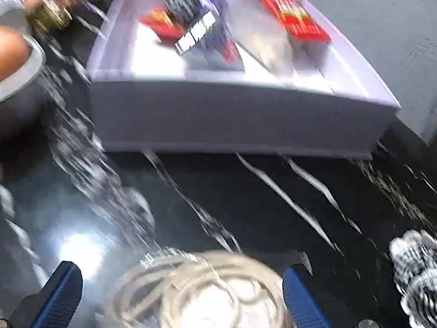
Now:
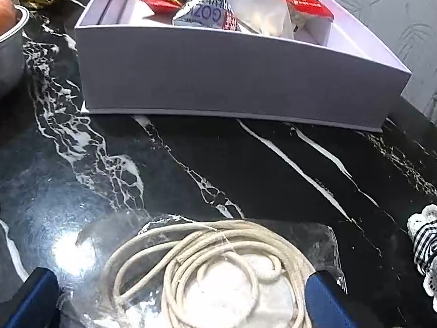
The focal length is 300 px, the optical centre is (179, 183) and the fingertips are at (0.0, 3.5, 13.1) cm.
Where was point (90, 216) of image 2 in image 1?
[108, 246]
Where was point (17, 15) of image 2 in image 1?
[31, 52]
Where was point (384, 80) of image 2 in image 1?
[374, 115]
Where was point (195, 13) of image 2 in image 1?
[198, 44]
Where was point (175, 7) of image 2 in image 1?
[179, 34]
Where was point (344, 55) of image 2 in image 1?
[336, 97]
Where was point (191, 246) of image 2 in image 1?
[184, 274]
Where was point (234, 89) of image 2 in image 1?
[233, 129]
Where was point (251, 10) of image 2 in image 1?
[252, 34]
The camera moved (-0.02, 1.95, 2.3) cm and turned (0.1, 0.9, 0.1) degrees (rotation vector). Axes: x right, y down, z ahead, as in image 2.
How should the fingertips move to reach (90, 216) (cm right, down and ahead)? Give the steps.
Match in image 1: (108, 246)
Lens distortion: small
With the camera's turn undone = (108, 246) rotated by (-0.1, -0.9, -0.1) degrees = (103, 247)
Parallax in y = 247 - 216 = 31 px
Pixels from centre = 247 - 183 = 64 px
Depth = (focal length * move down - pixels from centre * move ahead) / parallax = (300 * 1.95 - 64 * 2.3) / 31 = (585 - 147.2) / 31 = 437.8 / 31 = 14.1 cm
Right of the camera ~ -4.4 cm
Down from the camera ~ 1.6 cm
Offset = (right, down, depth) - fingertips = (-4.4, 1.6, 14.1) - (0.0, 3.5, 13.1) = (-4.4, -1.9, 1.0) cm
Is that point where the fingertips would close? no
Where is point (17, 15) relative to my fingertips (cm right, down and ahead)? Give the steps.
Match in image 1: (31, 52)
Lens distortion: too large to triangulate
Depth by eye ~ 16.3 cm
Right of the camera ~ -11.4 cm
Down from the camera ~ -11.8 cm
Offset = (right, down, depth) - fingertips = (-11.4, -11.8, 16.3) - (0.0, 3.5, 13.1) = (-11.4, -15.3, 3.2) cm
Is that point where the fingertips would close? no
